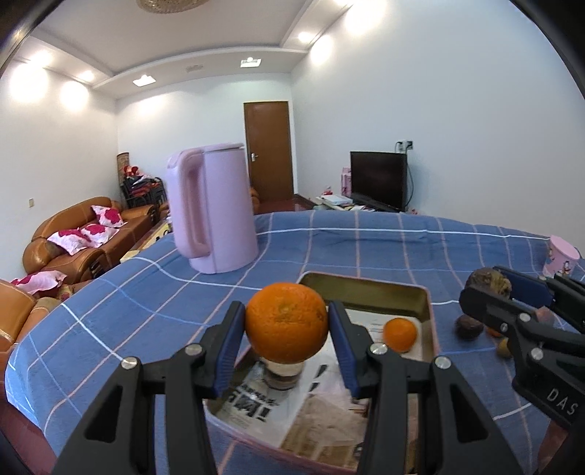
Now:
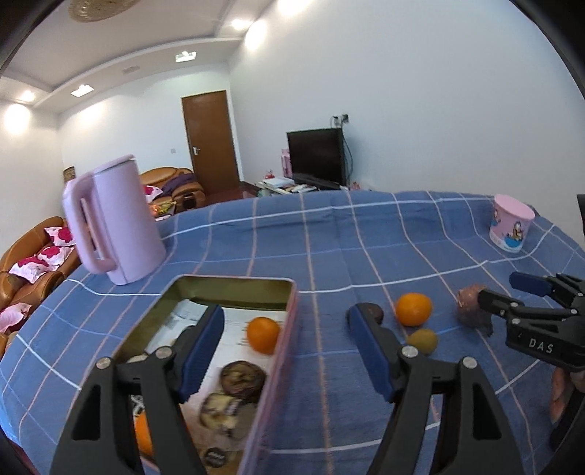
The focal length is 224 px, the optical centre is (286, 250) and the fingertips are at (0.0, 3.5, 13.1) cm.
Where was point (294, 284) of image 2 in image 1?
[428, 292]
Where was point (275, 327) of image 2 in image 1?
[413, 328]
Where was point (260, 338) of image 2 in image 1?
[401, 336]
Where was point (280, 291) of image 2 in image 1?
[403, 299]
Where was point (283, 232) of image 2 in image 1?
[383, 247]
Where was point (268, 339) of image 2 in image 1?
[409, 338]
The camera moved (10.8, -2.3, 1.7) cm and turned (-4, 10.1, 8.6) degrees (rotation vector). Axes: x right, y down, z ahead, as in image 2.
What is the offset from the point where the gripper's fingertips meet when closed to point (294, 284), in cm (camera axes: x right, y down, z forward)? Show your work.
Same point in image 1: (428, 292)
Lens distortion: too large to triangulate
Depth by eye: about 21.0 cm
Right of the camera = (x - centre x) * depth / focal length = (294 - 286) * 21.0 / 224 = 0.8 cm
Down from the camera = (y - centre y) * depth / focal length = (284 - 250) * 21.0 / 224 = 3.2 cm
Offset = (right, down, depth) - fingertips = (0.8, 3.2, 21.0) - (0.0, 3.5, 13.1) = (0.8, -0.3, 7.9) cm
Between the fingers? no
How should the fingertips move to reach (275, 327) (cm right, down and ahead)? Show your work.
Same point in image 1: (413, 328)
Lens distortion: too large to triangulate
Depth by eye: about 19.2 cm
Right of the camera: about -0.9 cm
Down from the camera: about 7.0 cm
Offset = (right, down, depth) - fingertips = (-0.9, 7.0, 19.2) - (0.0, 3.5, 13.1) = (-0.9, 3.5, 6.1) cm
Between the fingers? no
